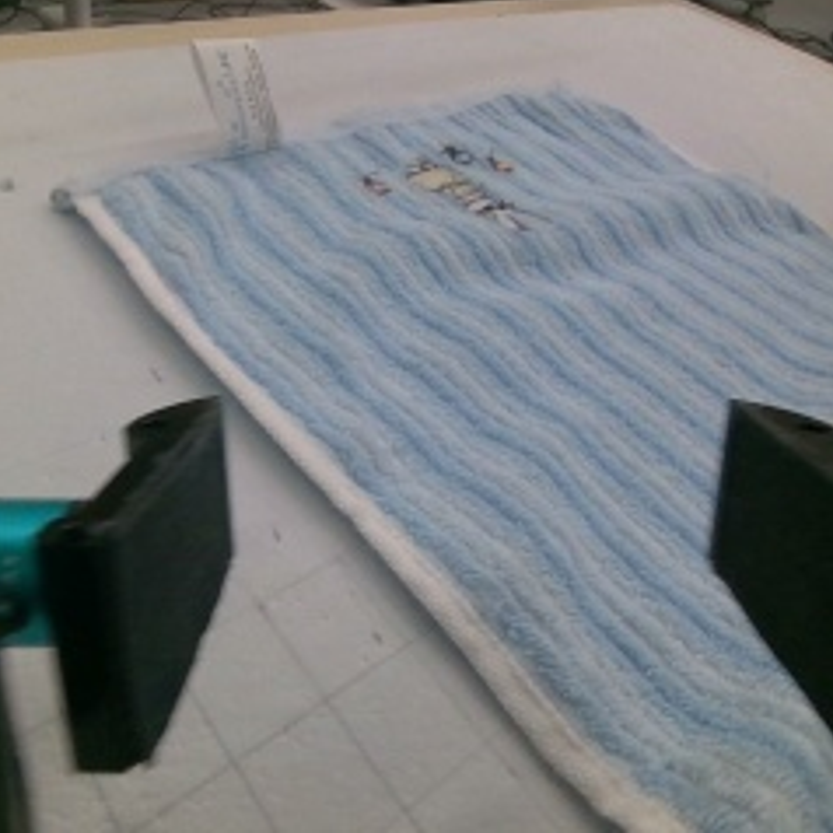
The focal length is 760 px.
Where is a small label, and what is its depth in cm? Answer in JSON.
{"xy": [239, 85], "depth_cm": 26.8}
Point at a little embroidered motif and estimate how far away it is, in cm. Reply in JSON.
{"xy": [453, 176], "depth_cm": 30.2}
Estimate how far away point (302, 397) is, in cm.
19.8
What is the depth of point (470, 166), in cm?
31.1
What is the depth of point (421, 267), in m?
0.249
